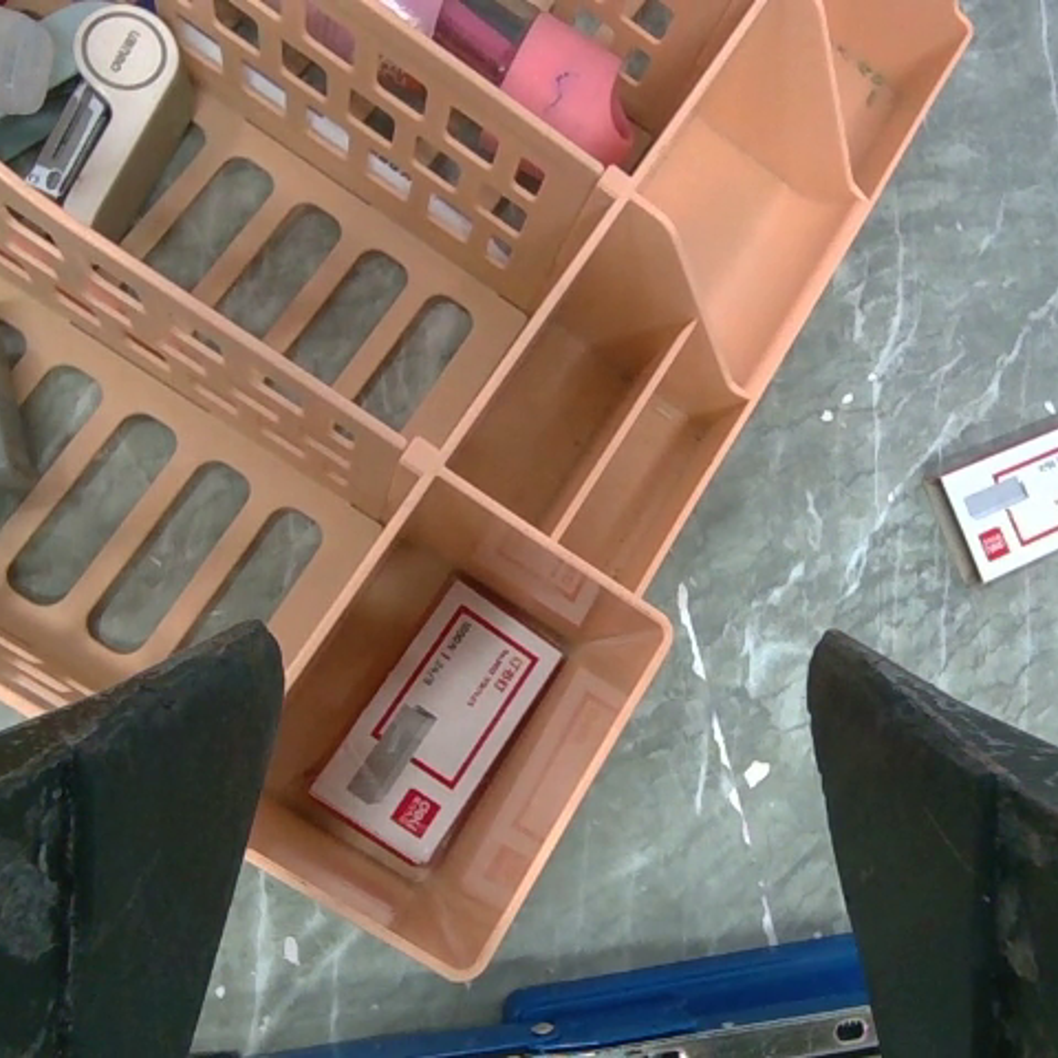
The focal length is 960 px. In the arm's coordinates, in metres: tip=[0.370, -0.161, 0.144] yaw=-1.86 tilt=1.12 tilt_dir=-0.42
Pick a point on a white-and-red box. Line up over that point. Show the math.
White-and-red box: pixel (408, 765)
Where the gripper would land: (445, 685)
Error right in the picture ≈ -0.009 m
Error up in the picture ≈ -0.022 m
Picture right, in the arm's axes = (cos(yaw), sin(yaw)) = (cos(-1.86), sin(-1.86)) = (-0.285, -0.958)
Picture up, in the arm's axes = (-sin(yaw), cos(yaw)) = (0.958, -0.285)
Move = error right * picture right + error up * picture up = -0.009 * (-0.285, -0.958) + (-0.022) * (0.958, -0.285) = (-0.019, 0.015) m
Goal = tip + move = (0.370, -0.161) + (-0.019, 0.015) = (0.351, -0.146) m
Distance to move = sqrt((-0.019)^2 + 0.015^2) = 0.024 m
Lined up before the move (within 0.02 m)? 0.024 >= 0.02, so no
